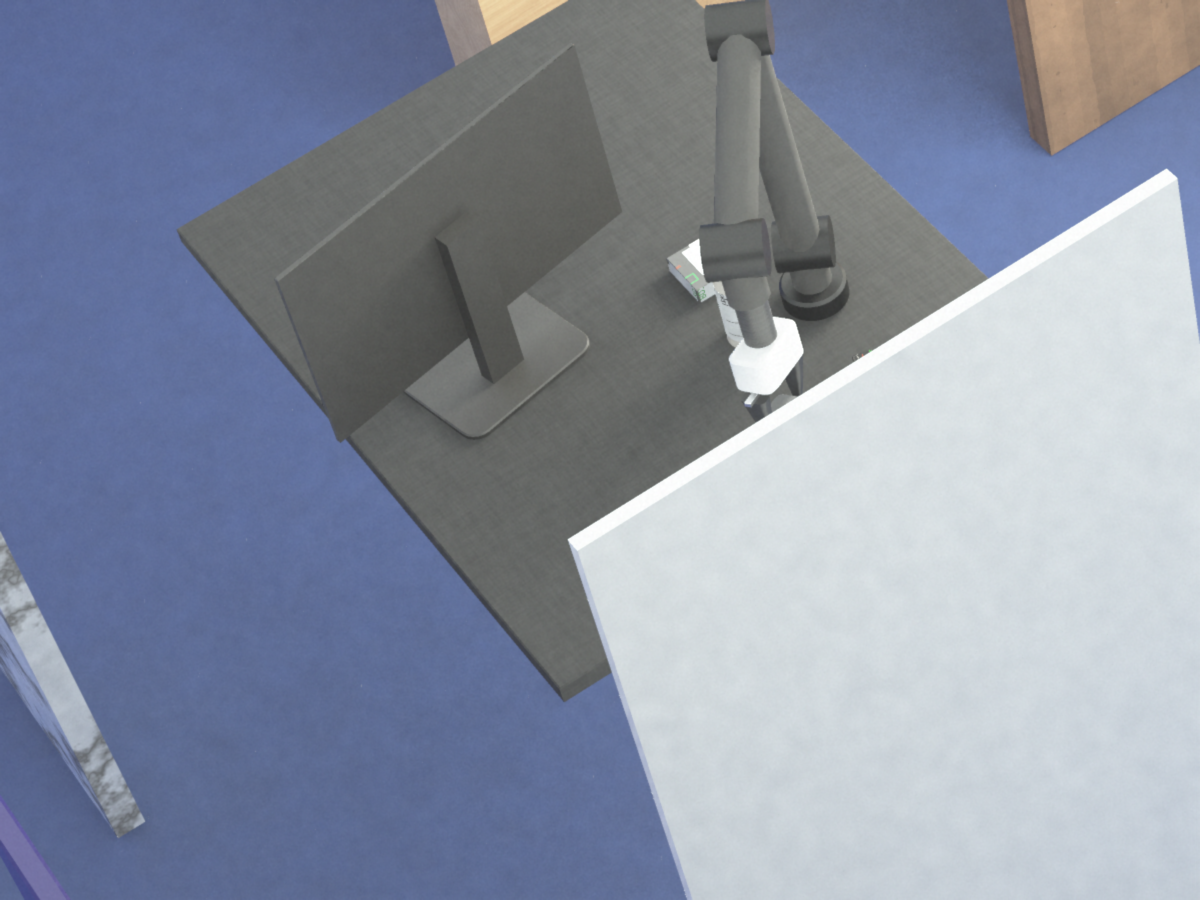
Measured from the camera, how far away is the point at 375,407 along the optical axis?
5.187m

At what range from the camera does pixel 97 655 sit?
6241 millimetres

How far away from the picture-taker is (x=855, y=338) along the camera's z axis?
5224 mm

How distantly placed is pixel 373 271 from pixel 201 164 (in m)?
1.917

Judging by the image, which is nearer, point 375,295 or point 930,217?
point 375,295

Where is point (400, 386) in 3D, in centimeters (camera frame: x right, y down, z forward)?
(-25.8, -8.2, 520.1)

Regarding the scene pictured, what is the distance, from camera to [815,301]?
5.233 m

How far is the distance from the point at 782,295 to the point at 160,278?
1789mm

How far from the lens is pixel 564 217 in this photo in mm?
5263

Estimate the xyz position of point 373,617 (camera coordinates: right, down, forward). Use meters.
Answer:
(-0.349, 0.258, 6.178)

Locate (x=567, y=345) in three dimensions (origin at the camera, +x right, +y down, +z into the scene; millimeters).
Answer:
(-43, -138, 5306)

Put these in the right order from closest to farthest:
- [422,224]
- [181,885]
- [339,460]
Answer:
[422,224], [181,885], [339,460]

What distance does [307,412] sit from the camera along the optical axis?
648.4cm

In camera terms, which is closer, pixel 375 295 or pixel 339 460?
pixel 375 295

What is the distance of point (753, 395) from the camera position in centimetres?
477.0

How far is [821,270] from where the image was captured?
5.218 meters

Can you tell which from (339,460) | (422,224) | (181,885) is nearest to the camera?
(422,224)

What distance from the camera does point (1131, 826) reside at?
5.312m

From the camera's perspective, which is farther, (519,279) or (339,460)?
(339,460)

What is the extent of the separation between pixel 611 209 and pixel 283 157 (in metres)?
1.666

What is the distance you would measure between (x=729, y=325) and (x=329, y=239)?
1.877 ft

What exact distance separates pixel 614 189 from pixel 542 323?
20.3cm

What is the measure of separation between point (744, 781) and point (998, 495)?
0.457 meters
